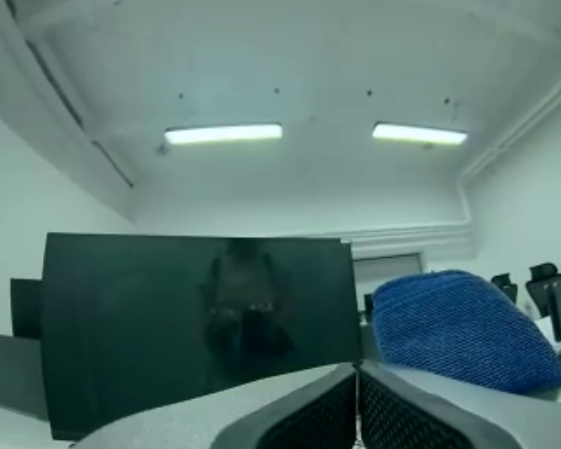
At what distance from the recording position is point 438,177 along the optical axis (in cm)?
353.9

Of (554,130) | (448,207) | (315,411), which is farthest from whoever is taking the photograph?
(448,207)

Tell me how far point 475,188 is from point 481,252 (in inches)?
39.41

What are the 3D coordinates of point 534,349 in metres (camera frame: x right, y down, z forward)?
(0.104, 0.055, 0.071)

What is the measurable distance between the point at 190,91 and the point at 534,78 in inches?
160.15

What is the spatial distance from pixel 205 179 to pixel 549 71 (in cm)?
477.6

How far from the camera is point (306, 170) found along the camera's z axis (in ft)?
12.254

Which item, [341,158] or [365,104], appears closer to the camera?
[365,104]

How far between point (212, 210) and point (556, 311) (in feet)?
12.094

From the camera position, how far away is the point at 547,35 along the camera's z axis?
57.94 inches

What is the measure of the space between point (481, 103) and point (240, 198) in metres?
3.495

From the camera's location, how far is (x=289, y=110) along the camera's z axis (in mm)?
3049

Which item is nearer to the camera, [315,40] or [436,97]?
[315,40]

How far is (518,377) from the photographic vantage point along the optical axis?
67 mm

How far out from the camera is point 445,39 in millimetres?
1945

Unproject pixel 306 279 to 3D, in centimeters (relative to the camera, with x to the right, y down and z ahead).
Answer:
(5.1, 11.3, 52.5)

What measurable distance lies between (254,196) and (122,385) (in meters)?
3.368

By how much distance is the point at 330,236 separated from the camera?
3378 millimetres

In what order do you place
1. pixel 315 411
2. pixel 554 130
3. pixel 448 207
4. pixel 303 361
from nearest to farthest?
pixel 315 411, pixel 303 361, pixel 554 130, pixel 448 207

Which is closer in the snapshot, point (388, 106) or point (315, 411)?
point (315, 411)

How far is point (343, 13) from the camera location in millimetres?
1929

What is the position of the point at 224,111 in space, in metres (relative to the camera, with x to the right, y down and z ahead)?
(-0.697, -1.339, 3.088)

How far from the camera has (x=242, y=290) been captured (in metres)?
0.491
